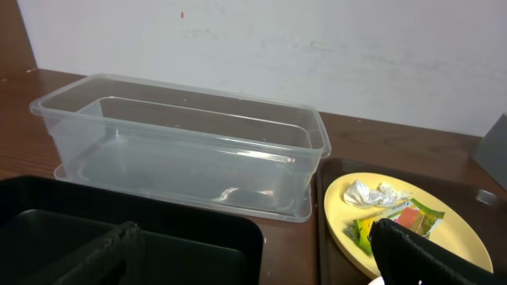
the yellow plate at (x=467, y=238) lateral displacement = right 25cm
